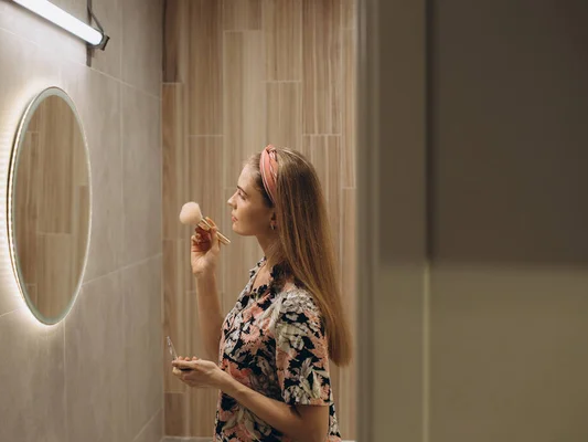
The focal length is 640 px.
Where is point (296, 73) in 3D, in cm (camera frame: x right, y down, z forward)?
(1, -72, 313)

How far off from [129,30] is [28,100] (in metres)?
1.04

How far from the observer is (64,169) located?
197 centimetres

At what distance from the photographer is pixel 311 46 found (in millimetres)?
3117

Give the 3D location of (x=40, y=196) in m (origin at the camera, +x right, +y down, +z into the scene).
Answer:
(-0.71, -0.07, 1.78)

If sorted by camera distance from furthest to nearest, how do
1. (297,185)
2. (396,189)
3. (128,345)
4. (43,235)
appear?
(128,345)
(43,235)
(297,185)
(396,189)

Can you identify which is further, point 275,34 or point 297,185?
point 275,34

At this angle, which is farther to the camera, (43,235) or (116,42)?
(116,42)

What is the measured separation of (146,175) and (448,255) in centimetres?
253

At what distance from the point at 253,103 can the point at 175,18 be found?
1.85 feet

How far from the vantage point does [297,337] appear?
1.40 meters

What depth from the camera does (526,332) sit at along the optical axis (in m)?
0.54

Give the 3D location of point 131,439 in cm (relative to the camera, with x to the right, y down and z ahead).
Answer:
(-68, 92, 271)

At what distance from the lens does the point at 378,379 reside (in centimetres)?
53

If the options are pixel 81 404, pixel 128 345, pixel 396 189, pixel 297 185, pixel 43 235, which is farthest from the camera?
pixel 128 345

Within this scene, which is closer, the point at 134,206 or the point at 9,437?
the point at 9,437

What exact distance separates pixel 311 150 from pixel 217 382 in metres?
1.85

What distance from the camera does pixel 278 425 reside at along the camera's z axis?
1428mm

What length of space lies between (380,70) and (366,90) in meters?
0.02

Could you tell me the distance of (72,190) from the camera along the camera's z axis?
2029mm

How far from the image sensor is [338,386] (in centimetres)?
316

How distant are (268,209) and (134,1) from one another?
158 centimetres

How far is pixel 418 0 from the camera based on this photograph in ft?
1.72
